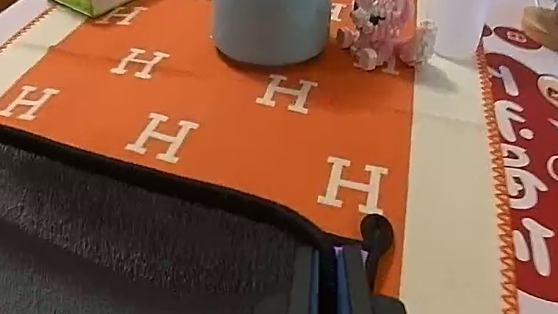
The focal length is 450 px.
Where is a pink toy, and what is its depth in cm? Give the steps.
Location: (387, 34)
Edge pixels: (348, 10), (434, 42)
Size in pixels = sqrt((434 - 348)^2 + (42 - 10)^2) = 92 px
Actual size: about 8.6 cm
Distance = focal length * actual size / size in pixels = 450 * 8.6 / 92 = 42.1 cm
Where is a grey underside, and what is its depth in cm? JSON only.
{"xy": [15, 276], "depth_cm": 16.7}
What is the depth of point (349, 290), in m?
0.097
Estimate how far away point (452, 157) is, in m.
0.341
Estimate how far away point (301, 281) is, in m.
0.099
